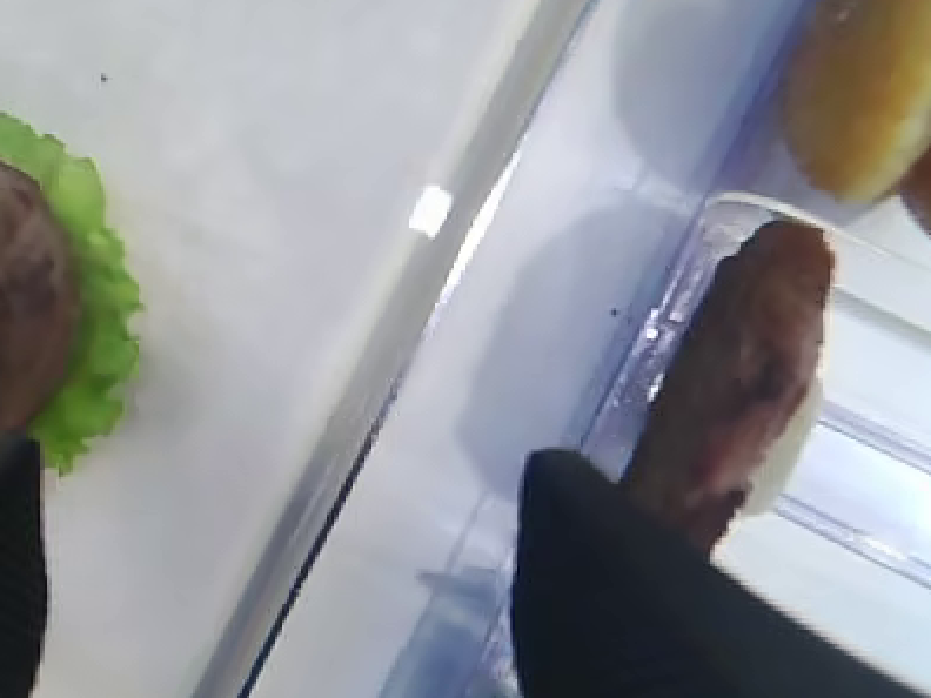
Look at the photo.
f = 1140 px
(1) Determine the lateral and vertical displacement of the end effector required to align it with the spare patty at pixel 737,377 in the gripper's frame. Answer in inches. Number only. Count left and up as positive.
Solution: -3.8, -1.7
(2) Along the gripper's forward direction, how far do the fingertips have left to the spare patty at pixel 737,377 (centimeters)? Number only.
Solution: 11.6
